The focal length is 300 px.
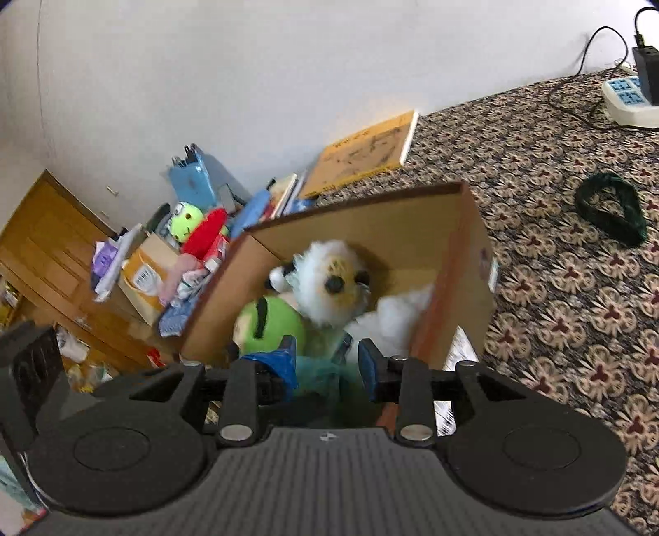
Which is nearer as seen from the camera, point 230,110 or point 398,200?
point 398,200

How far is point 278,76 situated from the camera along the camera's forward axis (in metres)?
0.584

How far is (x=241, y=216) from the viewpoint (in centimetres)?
71.6

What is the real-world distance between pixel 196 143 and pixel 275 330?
83.5 cm

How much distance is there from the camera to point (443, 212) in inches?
9.16

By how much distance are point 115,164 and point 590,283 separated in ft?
5.508

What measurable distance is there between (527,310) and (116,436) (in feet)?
0.895

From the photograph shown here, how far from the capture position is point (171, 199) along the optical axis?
3.987 feet

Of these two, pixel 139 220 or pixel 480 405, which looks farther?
pixel 139 220

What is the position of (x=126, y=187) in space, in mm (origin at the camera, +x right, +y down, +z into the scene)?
(-1055, -420, 1315)

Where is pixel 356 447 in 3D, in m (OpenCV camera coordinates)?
(0.006, 0.036, 0.054)

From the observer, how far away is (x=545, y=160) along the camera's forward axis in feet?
0.936

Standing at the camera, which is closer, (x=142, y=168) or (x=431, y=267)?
(x=431, y=267)

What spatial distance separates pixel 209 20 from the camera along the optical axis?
48.1cm

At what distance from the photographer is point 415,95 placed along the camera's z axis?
0.517m

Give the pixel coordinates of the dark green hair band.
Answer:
(610, 208)

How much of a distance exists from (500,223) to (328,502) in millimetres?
319

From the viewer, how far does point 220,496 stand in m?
0.039
